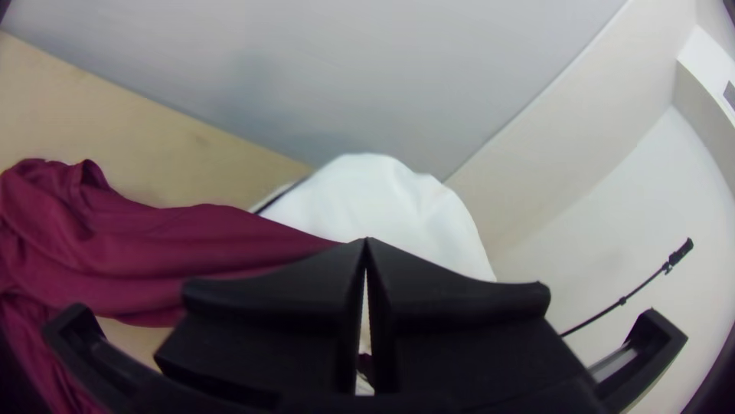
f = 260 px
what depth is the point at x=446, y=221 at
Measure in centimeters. 29.1 centimeters
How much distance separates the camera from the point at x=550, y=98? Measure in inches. 21.7 inches
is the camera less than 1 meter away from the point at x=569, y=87 yes
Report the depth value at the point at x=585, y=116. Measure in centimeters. 62.1 centimeters
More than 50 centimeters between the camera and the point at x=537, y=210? yes
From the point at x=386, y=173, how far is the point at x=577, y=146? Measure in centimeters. 86.2 centimeters
